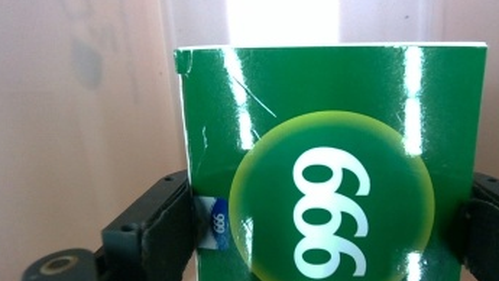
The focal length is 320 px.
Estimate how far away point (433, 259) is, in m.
0.084
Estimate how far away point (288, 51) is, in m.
0.074
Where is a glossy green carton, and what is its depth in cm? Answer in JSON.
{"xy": [330, 136], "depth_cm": 7.8}
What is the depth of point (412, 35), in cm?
16.8
